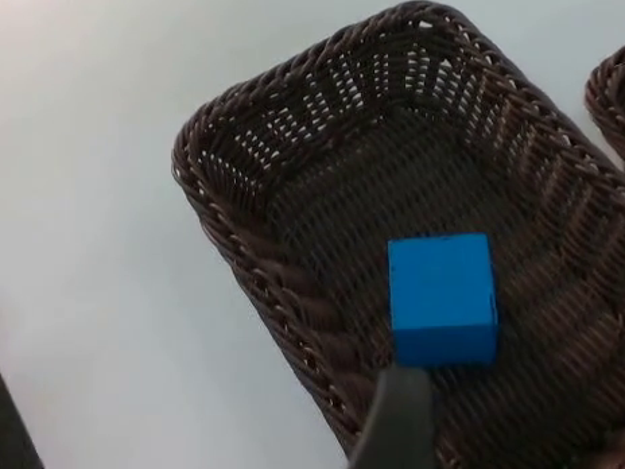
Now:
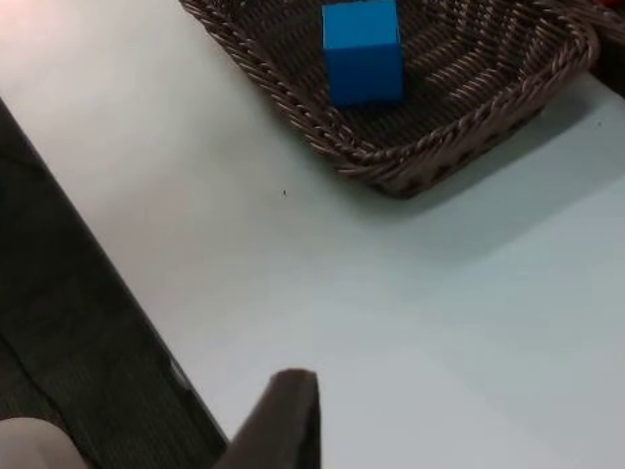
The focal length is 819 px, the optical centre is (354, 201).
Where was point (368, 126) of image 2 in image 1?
[446, 406]
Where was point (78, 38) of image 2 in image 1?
[67, 210]
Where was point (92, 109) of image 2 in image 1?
[83, 339]
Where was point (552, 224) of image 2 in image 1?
out of view
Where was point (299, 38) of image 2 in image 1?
[351, 237]
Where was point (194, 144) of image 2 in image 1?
[215, 410]
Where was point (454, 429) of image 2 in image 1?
out of view
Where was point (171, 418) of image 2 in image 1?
hidden
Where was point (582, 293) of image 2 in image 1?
out of view
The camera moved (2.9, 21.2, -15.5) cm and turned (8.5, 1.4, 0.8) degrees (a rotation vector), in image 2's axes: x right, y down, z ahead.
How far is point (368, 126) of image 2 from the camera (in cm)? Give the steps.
Match in image 1: (446, 406)
Lens distortion: small
Without the rotation = (446, 406) rotated by (-8.5, -1.4, -0.8) degrees = (434, 539)
Disparity in y = 539 - 126 = 413 px
Pixels from centre = 539 - 201 = 338 px
Depth = (focal length * move down - pixels from centre * move ahead) / disparity = (819 * 21.2 - 338 * (-15.5)) / 413 = (17362.8 - (-5239)) / 413 = 22601.8 / 413 = 54.7 cm
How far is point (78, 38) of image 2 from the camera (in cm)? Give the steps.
Match in image 1: (67, 210)
Lens distortion: small
Without the rotation = (67, 210) rotated by (-8.5, -1.4, -0.8) degrees = (41, 338)
Disparity in y = 338 - 38 = 300 px
Pixels from centre = 338 - 201 = 137 px
Depth = (focal length * move down - pixels from centre * move ahead) / disparity = (819 * 21.2 - 137 * (-15.5)) / 300 = (17362.8 - (-2123.5)) / 300 = 19486.3 / 300 = 65.0 cm
